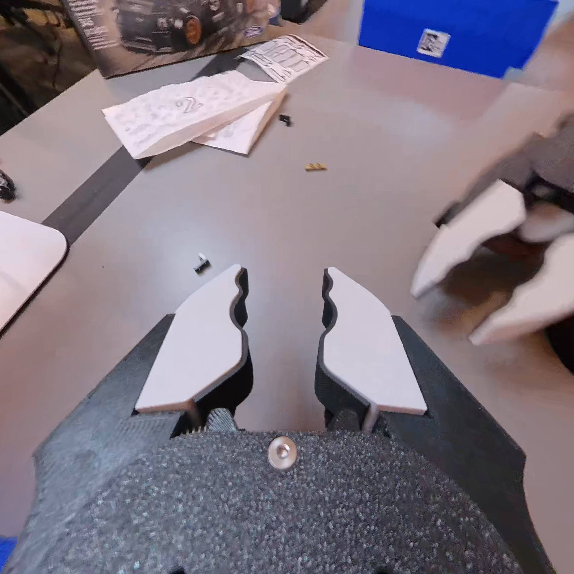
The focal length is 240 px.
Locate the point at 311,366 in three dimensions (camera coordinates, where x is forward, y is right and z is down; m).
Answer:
(0.200, 0.020, 0.066)

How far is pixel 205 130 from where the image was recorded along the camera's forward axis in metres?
0.29

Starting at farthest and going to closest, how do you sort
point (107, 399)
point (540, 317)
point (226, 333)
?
point (540, 317)
point (226, 333)
point (107, 399)

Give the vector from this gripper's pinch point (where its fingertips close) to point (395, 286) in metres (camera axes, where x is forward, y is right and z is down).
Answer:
(0.086, 0.104, 0.009)

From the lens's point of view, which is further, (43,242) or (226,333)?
(43,242)

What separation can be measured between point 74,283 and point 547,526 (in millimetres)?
411

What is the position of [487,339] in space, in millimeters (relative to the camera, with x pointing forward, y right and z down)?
(162, 135, 35)

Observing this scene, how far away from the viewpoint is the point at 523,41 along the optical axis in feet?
1.21

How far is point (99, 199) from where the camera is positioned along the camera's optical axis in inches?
10.44

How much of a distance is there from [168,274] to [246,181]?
5.48 inches

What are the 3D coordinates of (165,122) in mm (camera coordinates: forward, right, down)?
(304, -153, -208)

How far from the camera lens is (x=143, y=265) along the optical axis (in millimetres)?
234

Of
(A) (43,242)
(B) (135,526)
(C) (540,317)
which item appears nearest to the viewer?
(B) (135,526)

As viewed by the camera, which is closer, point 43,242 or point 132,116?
point 43,242

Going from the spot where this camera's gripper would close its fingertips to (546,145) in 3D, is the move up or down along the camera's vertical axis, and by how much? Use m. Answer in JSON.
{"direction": "up", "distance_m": 0.078}

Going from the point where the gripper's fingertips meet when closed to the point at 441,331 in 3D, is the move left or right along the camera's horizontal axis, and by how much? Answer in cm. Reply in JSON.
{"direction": "right", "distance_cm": 13.8}

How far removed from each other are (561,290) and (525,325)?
2.7 cm

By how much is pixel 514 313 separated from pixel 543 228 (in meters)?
0.07

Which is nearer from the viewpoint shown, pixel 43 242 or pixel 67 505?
pixel 67 505

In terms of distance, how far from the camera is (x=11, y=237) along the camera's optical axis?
0.24 m

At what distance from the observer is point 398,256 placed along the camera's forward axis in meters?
0.24

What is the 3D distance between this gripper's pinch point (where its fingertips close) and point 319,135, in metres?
0.26

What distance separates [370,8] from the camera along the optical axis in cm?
41.4

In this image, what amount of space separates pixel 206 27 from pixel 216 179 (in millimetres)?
268

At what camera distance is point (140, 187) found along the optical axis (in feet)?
0.90

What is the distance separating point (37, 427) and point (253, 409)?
159 mm

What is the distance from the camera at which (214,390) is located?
0.06 m
